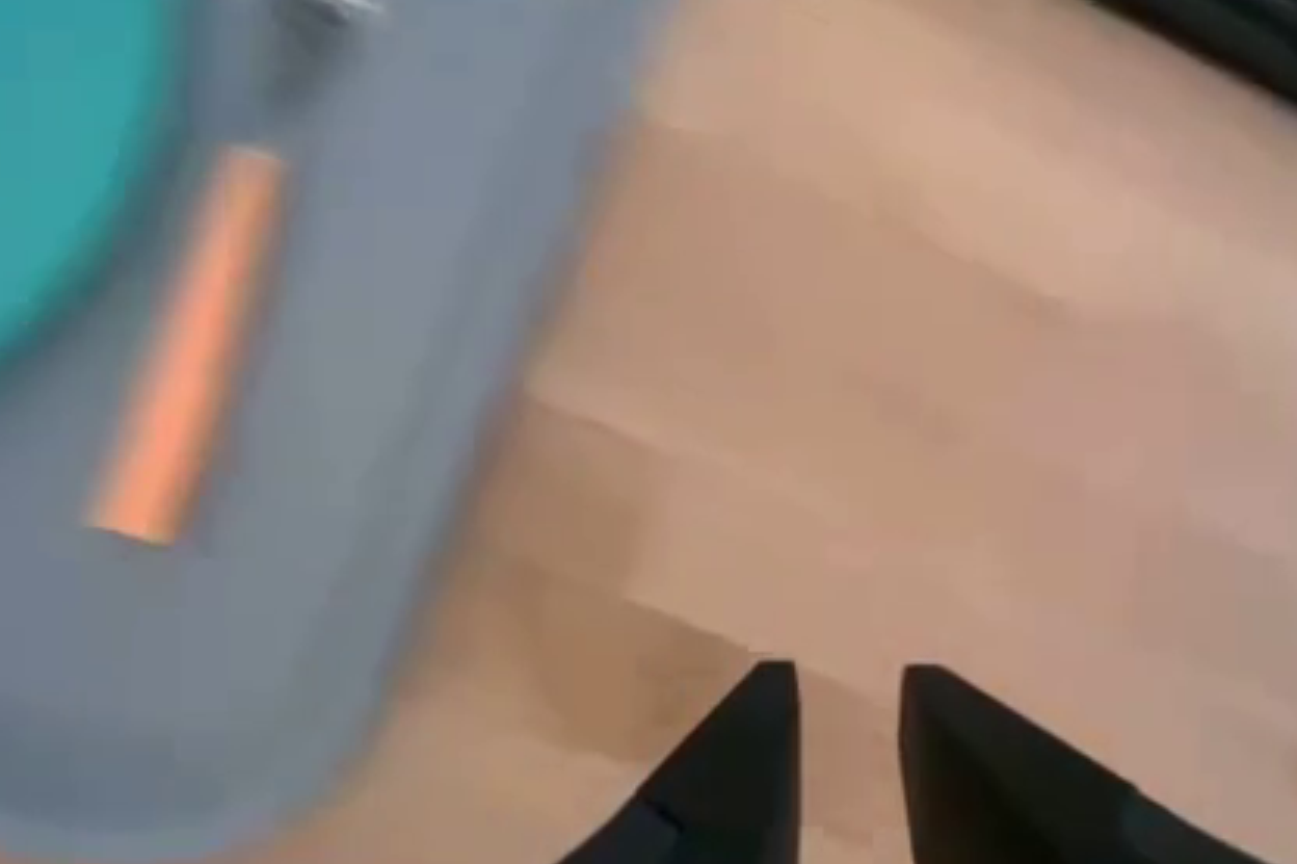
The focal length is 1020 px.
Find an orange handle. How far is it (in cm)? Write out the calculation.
Pixel: (182, 397)
Edges: (131, 535), (267, 154)
Span in the image = sqrt((267 - 131)^2 + (535 - 154)^2) = 405 px
Real span: about 11.5 cm
Depth = focal length * real span / span in the image = 1020 * 11.5 / 405 = 29.0 cm
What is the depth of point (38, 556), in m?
0.281
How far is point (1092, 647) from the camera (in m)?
0.336
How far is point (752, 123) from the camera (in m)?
0.315
